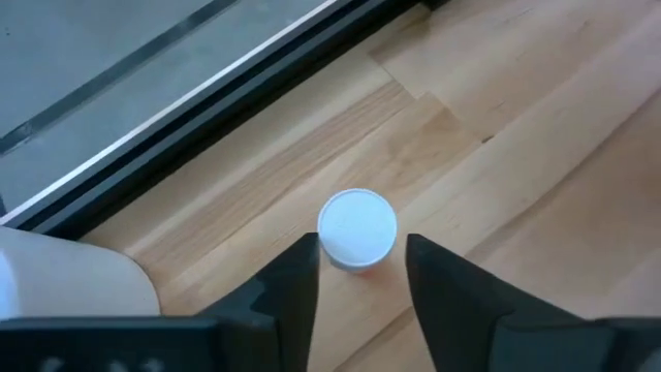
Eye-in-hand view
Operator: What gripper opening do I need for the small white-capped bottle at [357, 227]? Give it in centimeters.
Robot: Looks like 2.3 centimeters.
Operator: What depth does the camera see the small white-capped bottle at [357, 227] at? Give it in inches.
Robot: Maybe 3.7 inches.
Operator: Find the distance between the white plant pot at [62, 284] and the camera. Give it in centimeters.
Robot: Its depth is about 11.7 centimeters.
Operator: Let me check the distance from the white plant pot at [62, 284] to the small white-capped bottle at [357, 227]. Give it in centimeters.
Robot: Around 10.8 centimeters, point to point.
